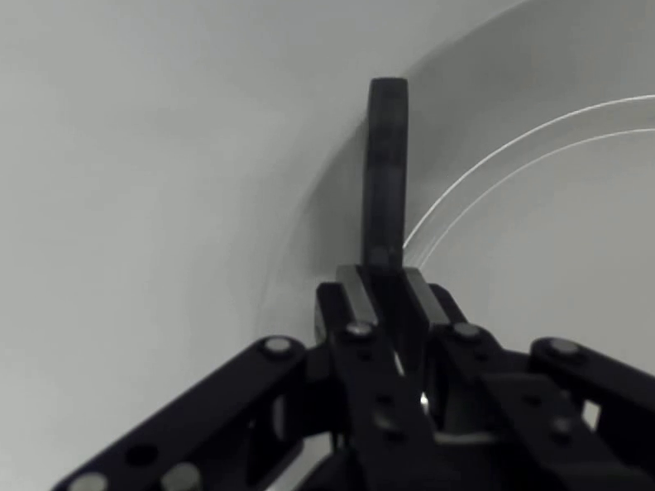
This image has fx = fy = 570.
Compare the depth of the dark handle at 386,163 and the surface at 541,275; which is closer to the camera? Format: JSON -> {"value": "dark handle at 386,163"}
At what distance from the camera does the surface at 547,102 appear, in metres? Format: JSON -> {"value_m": 0.185}
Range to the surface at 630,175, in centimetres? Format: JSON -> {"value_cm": 19.7}
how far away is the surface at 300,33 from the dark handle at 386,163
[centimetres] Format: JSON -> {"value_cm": 5.7}
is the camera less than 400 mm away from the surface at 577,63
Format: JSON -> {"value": true}
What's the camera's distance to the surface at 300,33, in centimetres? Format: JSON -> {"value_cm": 18.5}
